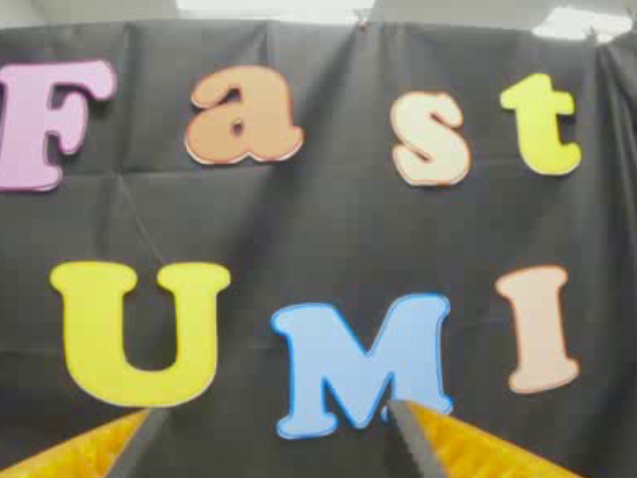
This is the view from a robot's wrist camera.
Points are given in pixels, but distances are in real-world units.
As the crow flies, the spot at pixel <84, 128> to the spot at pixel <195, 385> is 0.671 metres.
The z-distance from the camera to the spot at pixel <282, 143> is 1.084 metres.
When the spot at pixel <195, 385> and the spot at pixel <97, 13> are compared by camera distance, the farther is the spot at pixel <97, 13>.
